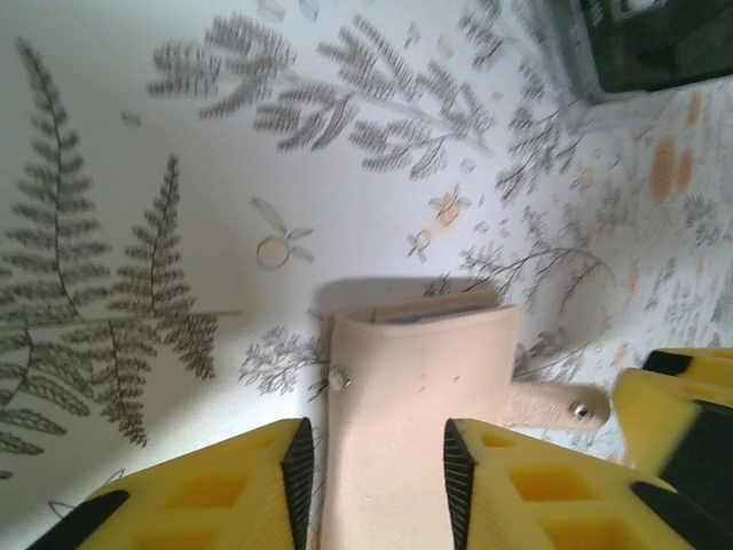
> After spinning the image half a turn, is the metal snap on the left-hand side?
yes
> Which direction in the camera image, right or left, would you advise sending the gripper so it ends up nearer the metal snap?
right
